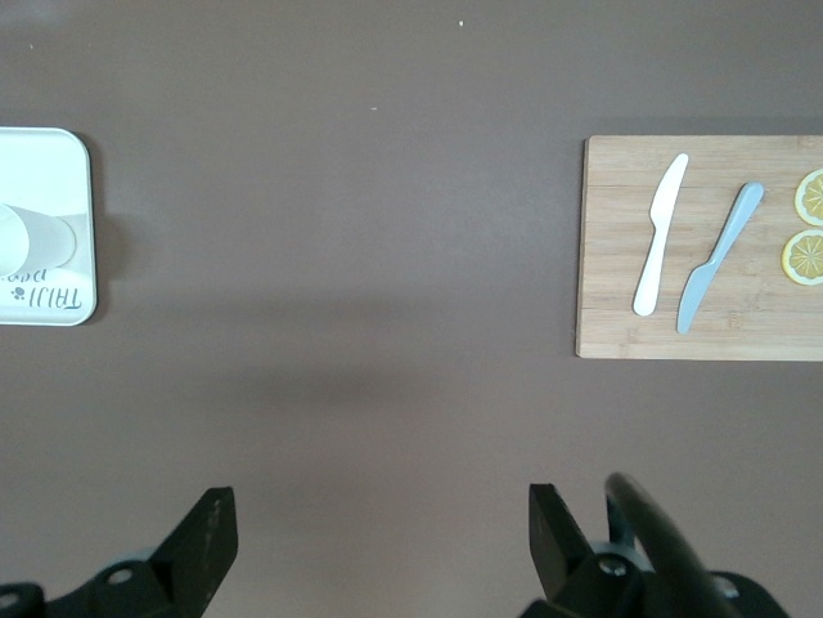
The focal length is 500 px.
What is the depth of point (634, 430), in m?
0.57
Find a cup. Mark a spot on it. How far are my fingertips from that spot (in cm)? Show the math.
Where the fingertips would meet: at (381, 492), depth: about 16.4 cm
Cup: at (39, 241), depth: about 50.4 cm
Forward = object depth - fingertip depth = 50.4 - 16.4 = 34.0 cm
Right of the fingertips: about -37.3 cm
Down from the fingertips: about -13.1 cm
Straight-line distance = sqrt(forward^2 + right^2 + down^2) = sqrt(34.0^2 + (-37.3)^2 + (-13.1)^2) = 52.1 cm
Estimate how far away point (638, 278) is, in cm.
53.5
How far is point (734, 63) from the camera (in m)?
0.52
